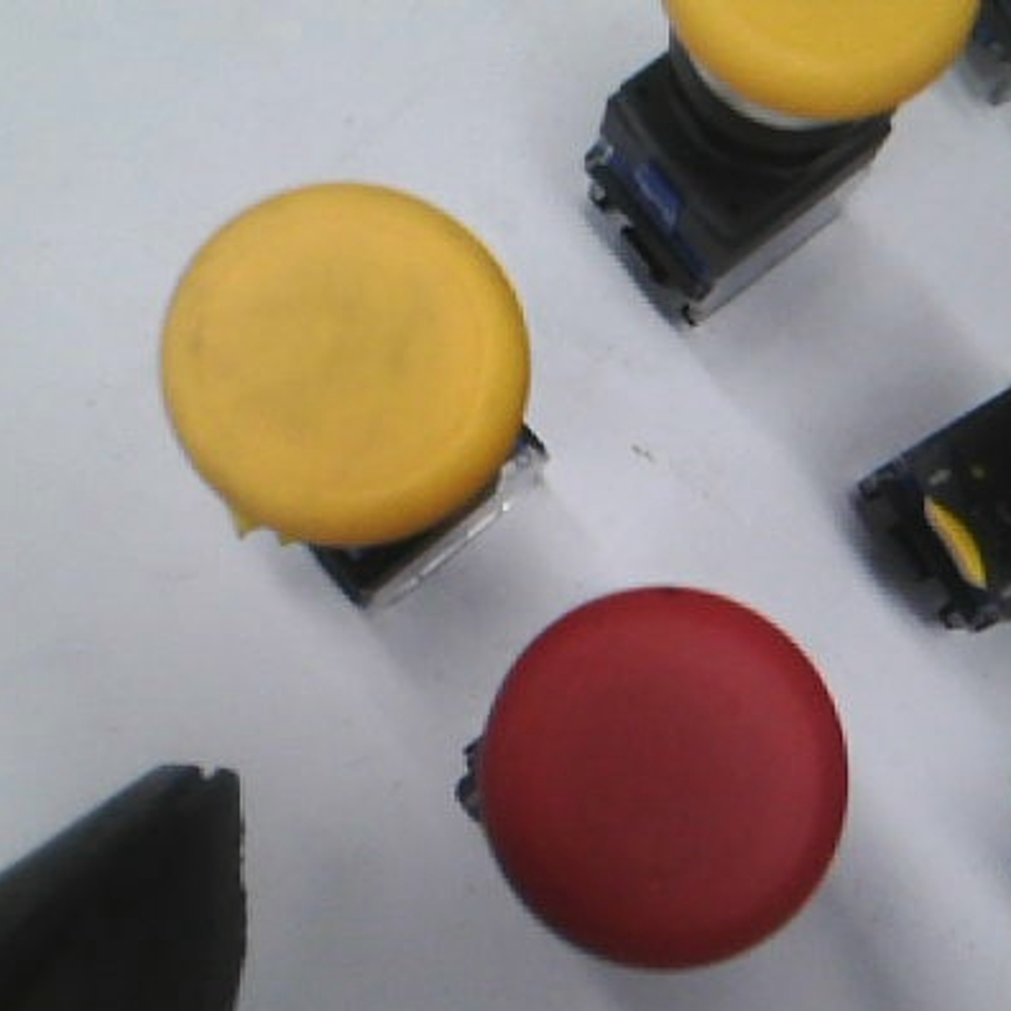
| grip width for the yellow button near column 348, row 356 | 4 cm |
| the red button near column 665, row 777 est. width | 4 cm |
| Euclidean distance the yellow button near column 348, row 356 to the red button near column 665, row 777 | 5 cm |
